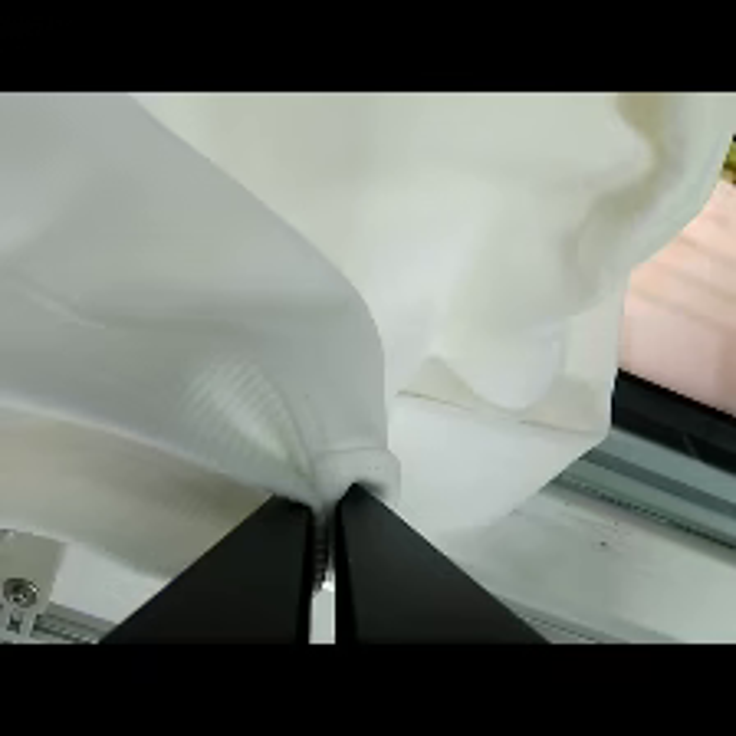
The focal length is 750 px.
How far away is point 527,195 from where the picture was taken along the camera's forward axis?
292 mm

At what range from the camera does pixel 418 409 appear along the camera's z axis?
33.8 centimetres

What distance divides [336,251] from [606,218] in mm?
104

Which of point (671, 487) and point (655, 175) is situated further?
point (671, 487)

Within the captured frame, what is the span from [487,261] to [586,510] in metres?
0.15

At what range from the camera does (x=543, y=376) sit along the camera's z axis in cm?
33.5

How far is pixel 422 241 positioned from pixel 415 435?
0.09 metres

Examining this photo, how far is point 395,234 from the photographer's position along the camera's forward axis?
295mm

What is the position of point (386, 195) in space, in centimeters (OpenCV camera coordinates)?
(2.6, -8.2, 29.1)

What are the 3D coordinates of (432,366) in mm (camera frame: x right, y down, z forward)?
(50, -19, 336)

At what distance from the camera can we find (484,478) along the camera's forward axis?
36.3 cm

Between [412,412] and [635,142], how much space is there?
5.43 inches

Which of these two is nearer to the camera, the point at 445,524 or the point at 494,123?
the point at 494,123

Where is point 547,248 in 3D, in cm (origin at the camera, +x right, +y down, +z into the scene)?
(9.1, -6.4, 30.1)

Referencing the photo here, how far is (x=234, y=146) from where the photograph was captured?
0.935 feet

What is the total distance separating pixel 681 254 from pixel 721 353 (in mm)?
54

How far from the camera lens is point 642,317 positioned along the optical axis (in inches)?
13.01

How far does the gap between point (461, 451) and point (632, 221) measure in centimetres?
12.5

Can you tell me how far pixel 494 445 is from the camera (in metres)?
0.35

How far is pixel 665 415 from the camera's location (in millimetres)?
356
